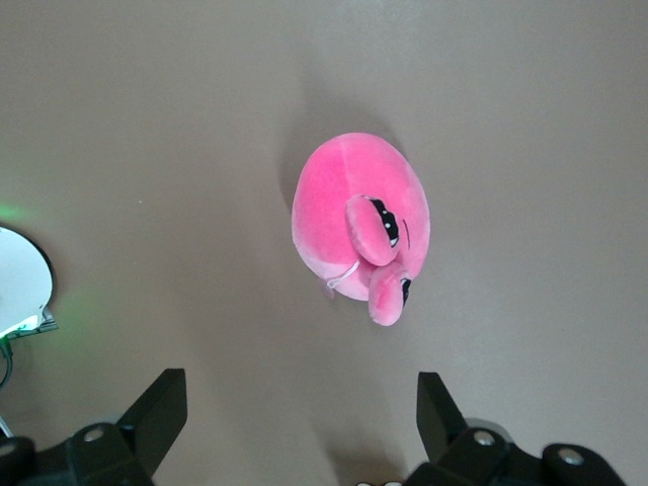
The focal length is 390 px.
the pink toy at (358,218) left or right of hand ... Right.
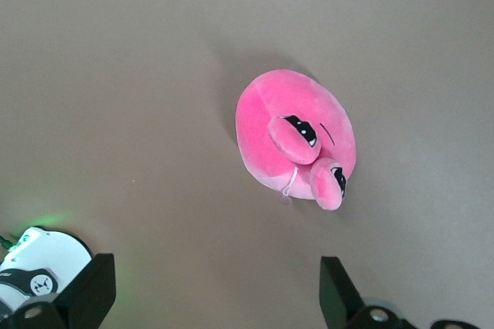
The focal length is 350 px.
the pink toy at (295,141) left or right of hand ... Right.
